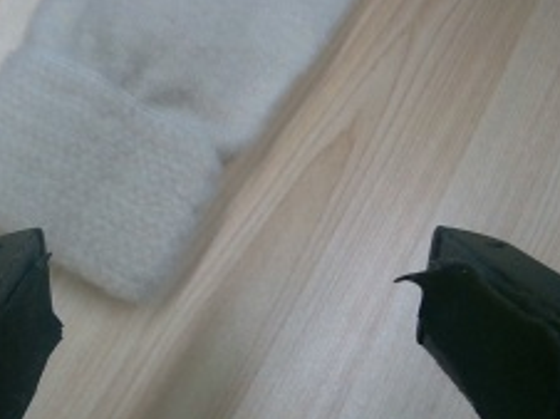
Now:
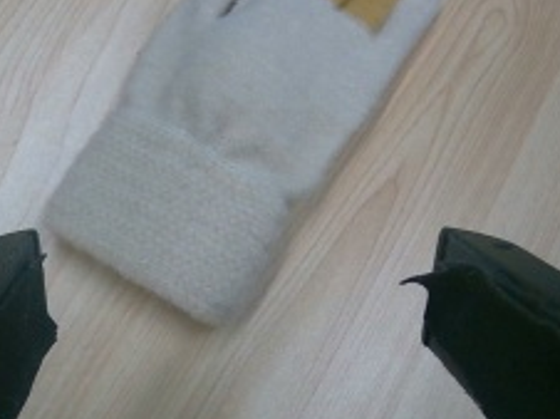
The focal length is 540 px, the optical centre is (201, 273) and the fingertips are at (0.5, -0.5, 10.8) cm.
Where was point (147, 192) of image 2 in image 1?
[51, 145]
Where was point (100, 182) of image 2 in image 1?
out of view
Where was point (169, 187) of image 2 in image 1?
[78, 139]
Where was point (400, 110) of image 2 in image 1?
[356, 51]
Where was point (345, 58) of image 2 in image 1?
out of view
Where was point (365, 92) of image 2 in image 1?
[314, 29]
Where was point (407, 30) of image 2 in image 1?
out of view
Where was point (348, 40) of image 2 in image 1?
out of view
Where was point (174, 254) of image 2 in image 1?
[83, 218]
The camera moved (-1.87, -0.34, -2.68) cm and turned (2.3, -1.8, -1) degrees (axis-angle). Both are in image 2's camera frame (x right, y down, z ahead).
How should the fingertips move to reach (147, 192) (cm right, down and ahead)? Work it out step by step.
Match in image 1: (51, 145)
Lens distortion: small
Corrected for the turn = (51, 145) rotated by (-2.3, 1.8, 1) degrees = (72, 166)
Disparity in x = 72 - 147 = -75 px
Pixels from centre = 72 - 201 = -129 px
Depth = (focal length * move right - pixels from centre * move ahead) / disparity = (540 * (-1.87) - (-129) * (-2.68)) / (-75) = (-1009.8 - 345.72) / (-75) = -1355.52 / (-75) = 18.1 cm
Right of the camera = (x - centre x) * depth / focal length = (147 - 201) * 18.1 / 540 = -1.8 cm
Down from the camera = (y - centre y) * depth / focal length = (192 - 273) * 18.1 / 540 = -2.7 cm
Offset = (right, down, depth) - fingertips = (-1.8, -2.7, 18.1) - (0.5, -0.5, 10.8) = (-2.3, -2.2, 7.3) cm
If I closed now, would that point be between the fingertips? no
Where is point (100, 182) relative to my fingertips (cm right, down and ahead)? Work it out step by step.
Match in image 1: out of view, so can't triangulate
Estimated depth ~ 18.6 cm
Right of the camera = (x - centre x) * depth / focal length = (100 - 201) * 18.6 / 540 = -3.5 cm
Down from the camera = (y - centre y) * depth / focal length = (182 - 273) * 18.6 / 540 = -3.1 cm
Offset = (right, down, depth) - fingertips = (-3.5, -3.1, 18.6) - (0.5, -0.5, 10.8) = (-4.0, -2.6, 7.8) cm
If I closed now, would that point be between the fingertips? no
